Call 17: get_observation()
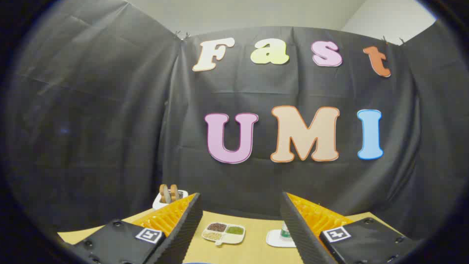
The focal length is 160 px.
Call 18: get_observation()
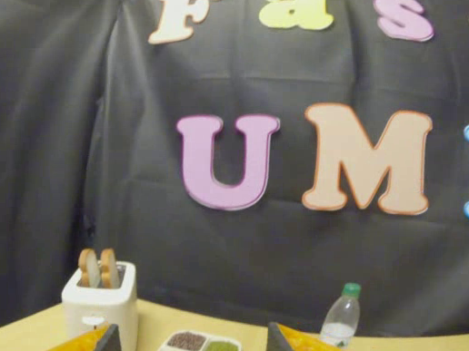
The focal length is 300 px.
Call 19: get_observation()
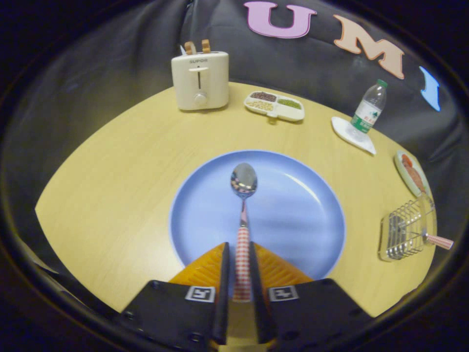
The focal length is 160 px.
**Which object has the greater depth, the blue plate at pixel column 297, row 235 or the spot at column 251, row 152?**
The spot at column 251, row 152.

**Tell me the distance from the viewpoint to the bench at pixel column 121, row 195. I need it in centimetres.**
20.7 centimetres.

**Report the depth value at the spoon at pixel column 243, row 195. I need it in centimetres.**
20.5 centimetres.

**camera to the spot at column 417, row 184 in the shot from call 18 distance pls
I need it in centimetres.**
65.8 centimetres.

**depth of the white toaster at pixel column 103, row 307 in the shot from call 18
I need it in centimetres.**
40.5 centimetres.

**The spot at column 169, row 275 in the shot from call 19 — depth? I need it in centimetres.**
14.3 centimetres.

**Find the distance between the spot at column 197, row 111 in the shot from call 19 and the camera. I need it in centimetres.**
36.5 centimetres.

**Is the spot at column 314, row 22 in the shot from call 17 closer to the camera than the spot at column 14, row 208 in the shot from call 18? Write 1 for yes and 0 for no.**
0

